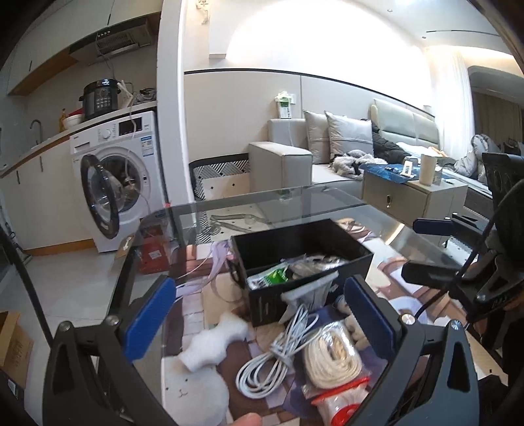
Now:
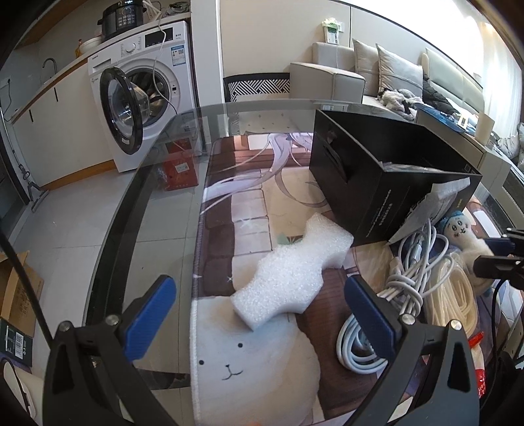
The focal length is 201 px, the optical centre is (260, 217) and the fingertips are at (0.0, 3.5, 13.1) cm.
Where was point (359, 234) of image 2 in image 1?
[253, 321]
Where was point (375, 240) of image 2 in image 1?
[270, 321]
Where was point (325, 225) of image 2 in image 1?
[230, 317]
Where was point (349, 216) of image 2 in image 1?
[248, 310]
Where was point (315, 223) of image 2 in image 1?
[224, 316]
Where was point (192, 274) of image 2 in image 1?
[161, 345]
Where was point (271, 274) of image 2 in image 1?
[198, 344]
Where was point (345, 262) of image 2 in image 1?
[247, 337]
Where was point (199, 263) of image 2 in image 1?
[164, 339]
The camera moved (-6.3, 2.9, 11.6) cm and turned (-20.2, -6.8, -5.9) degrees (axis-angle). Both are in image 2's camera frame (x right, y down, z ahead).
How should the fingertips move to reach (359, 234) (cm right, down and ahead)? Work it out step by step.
Same point in image 1: (253, 321)
Lens distortion: too large to triangulate
Depth by eye ≈ 14.1 cm
Right of the camera ≈ 7.6 cm
Down from the camera ≈ 1.3 cm
Offset = (right, down, depth) - fingertips = (7.6, 1.3, 14.1) - (0.0, 3.5, 13.1) = (7.6, -2.2, 1.0) cm
Would closing now pinch that exact spot? no
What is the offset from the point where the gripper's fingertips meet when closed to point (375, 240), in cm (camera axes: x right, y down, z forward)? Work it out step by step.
Same point in image 1: (270, 321)
Lens distortion: too large to triangulate
Depth by eye ≈ 15.0 cm
Right of the camera ≈ 9.8 cm
Down from the camera ≈ 1.9 cm
Offset = (right, down, depth) - fingertips = (9.8, 1.9, 15.0) - (0.0, 3.5, 13.1) = (9.8, -1.6, 1.9) cm
Would closing now pinch that exact spot? no
